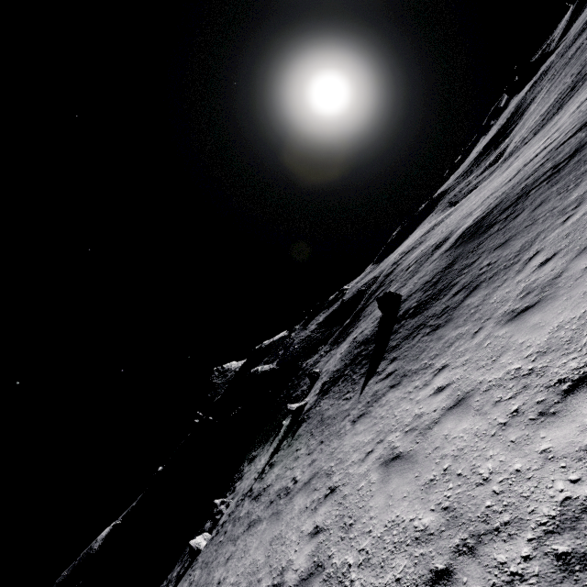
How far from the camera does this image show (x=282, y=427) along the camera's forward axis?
23891 millimetres

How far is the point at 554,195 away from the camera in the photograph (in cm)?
1002

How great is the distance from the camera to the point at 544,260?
731 centimetres

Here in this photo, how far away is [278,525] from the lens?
848 cm

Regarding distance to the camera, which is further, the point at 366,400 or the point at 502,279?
the point at 366,400

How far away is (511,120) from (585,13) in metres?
25.4

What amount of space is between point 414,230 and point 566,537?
51.9 m

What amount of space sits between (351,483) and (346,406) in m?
5.60

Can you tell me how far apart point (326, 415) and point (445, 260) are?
34.0 feet

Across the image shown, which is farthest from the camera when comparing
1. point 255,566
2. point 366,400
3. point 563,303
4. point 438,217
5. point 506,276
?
point 438,217

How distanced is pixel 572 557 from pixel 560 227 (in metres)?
8.54

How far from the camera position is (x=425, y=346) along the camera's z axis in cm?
998

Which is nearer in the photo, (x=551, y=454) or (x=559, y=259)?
(x=551, y=454)

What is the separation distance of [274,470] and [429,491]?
12.3m

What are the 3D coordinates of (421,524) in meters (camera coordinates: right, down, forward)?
(1.71, 3.09, 3.93)

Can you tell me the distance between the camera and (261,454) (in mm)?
24375

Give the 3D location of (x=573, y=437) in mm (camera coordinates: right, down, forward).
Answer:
(2982, 1527, 3123)

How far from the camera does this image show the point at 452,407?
5625 millimetres

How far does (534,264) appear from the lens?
763 cm

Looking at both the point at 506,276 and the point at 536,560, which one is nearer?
the point at 536,560

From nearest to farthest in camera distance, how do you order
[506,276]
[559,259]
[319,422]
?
[559,259] < [506,276] < [319,422]

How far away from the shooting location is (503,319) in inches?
269

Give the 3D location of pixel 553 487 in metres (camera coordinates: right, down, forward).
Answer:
(2.55, 1.91, 2.88)
